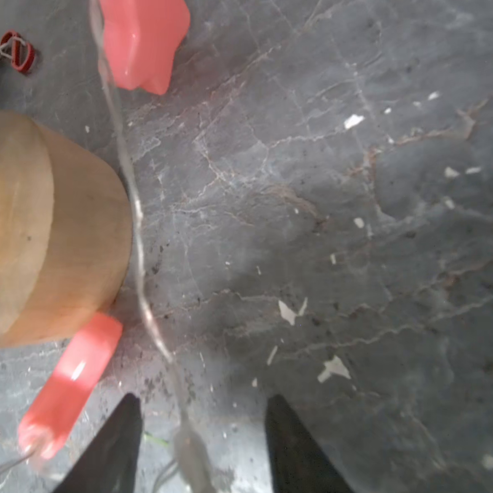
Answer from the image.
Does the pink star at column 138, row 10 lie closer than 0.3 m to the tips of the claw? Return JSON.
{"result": true}

